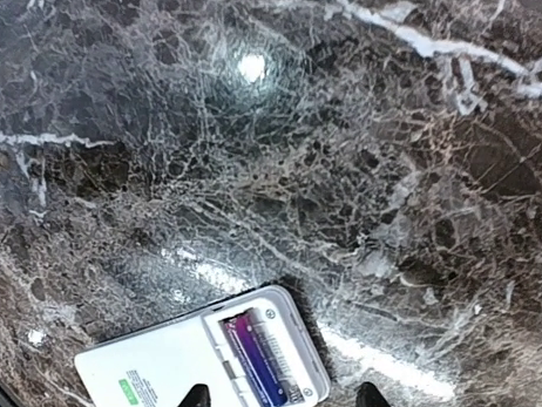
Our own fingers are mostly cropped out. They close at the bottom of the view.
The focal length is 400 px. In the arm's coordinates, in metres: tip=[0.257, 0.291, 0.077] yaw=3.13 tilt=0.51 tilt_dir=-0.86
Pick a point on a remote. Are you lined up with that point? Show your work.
Remote: pixel (169, 368)
Spot straight below the gripper: (339, 317)
Gap right in the image ≈ -0.073 m
Gap up in the image ≈ -0.031 m
Image right, in the arm's axes = (cos(yaw), sin(yaw)) = (cos(3.13), sin(3.13)) = (-1.000, 0.012)
Image up, in the arm's axes = (-sin(yaw), cos(yaw)) = (-0.012, -1.000)
Move = gap right · image right + gap up · image up = -0.073 · (-1.000, 0.012) + (-0.031) · (-0.012, -1.000) = (0.073, 0.030) m
Goal = tip + move = (0.257, 0.291) + (0.073, 0.030) = (0.330, 0.321) m
Distance to move = √(0.073² + 0.030²) = 0.079 m
Lined up (within 0.02 m)? 0.079 ≥ 0.02, so no
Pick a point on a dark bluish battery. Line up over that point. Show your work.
Dark bluish battery: pixel (261, 358)
Spot straight below the gripper: (339, 317)
Gap right in the image ≈ -0.029 m
Gap up in the image ≈ -0.017 m
Image right, in the arm's axes = (cos(yaw), sin(yaw)) = (cos(3.13), sin(3.13)) = (-1.000, 0.012)
Image up, in the arm's axes = (-sin(yaw), cos(yaw)) = (-0.012, -1.000)
Move = gap right · image right + gap up · image up = -0.029 · (-1.000, 0.012) + (-0.017) · (-0.012, -1.000) = (0.029, 0.017) m
Goal = tip + move = (0.257, 0.291) + (0.029, 0.017) = (0.286, 0.308) m
Distance to move = √(0.029² + 0.017²) = 0.034 m
Already lined up (within 0.02 m)? 0.034 ≥ 0.02, so no
